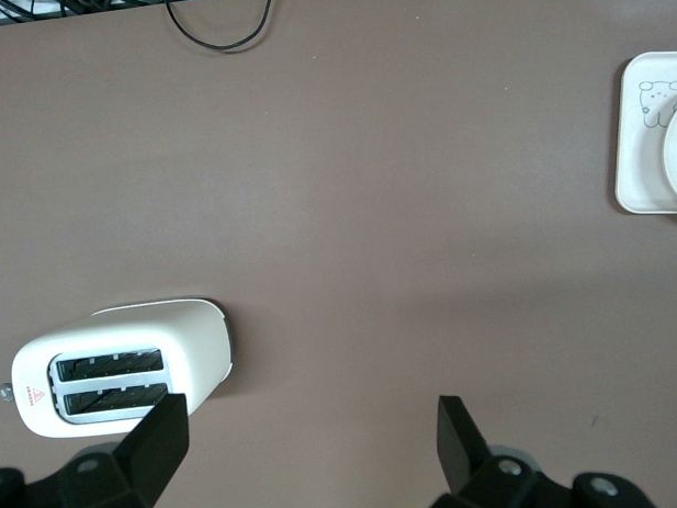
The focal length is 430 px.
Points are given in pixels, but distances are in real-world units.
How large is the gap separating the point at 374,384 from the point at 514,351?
0.212 metres

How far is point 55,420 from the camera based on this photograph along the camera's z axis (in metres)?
0.499

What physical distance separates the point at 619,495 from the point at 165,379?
489 millimetres

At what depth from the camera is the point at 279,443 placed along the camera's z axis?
643 millimetres

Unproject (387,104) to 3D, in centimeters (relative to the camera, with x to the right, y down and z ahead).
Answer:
(7.1, -21.4, 61.1)

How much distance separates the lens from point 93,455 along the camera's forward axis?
0.357 ft

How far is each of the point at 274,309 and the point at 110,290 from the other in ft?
0.827

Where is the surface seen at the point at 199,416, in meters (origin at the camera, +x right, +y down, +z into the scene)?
(-0.214, 0.249, 0.645)

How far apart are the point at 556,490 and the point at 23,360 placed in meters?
0.575

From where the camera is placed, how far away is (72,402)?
0.509 m

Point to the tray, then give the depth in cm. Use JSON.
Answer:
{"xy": [641, 158], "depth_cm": 59.8}

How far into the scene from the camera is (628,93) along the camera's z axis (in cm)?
59.4

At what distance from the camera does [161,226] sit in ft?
2.070

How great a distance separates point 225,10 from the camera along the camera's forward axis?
611mm

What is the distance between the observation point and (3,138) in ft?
2.070
